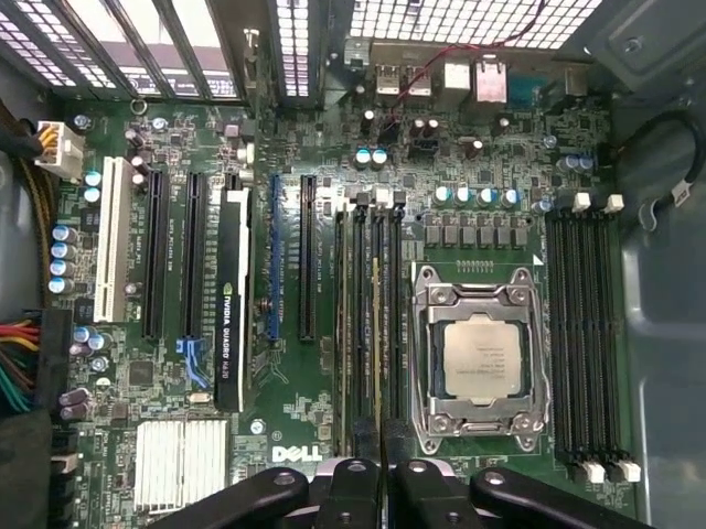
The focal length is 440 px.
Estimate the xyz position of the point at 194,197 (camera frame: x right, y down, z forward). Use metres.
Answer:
(-0.085, -0.039, 0.234)

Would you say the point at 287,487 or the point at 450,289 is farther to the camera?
the point at 450,289

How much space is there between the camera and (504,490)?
10.4cm

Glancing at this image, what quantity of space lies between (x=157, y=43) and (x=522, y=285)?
0.22m

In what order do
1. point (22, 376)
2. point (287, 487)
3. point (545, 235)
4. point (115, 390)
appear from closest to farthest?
point (287, 487) < point (22, 376) < point (115, 390) < point (545, 235)

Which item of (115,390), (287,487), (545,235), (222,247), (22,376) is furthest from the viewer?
(545,235)

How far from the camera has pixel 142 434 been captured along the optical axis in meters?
0.22

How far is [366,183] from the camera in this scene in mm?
251

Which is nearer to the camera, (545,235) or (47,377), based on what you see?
(47,377)

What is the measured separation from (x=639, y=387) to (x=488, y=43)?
0.21 metres

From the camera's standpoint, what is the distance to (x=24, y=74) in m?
0.21

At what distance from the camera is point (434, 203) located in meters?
0.25

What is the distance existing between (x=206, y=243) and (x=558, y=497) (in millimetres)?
199

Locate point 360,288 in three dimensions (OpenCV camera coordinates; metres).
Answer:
(0.004, 0.010, 0.242)

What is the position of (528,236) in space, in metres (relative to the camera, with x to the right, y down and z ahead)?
(0.104, -0.020, 0.256)

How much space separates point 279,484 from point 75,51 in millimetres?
211

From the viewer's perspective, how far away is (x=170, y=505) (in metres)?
0.22

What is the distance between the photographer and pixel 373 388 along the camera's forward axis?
237 millimetres

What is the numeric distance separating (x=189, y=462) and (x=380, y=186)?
177mm

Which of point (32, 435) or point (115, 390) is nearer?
point (32, 435)

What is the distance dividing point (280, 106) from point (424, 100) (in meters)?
0.08

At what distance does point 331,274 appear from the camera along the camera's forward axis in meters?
0.24

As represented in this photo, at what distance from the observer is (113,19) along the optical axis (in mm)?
178
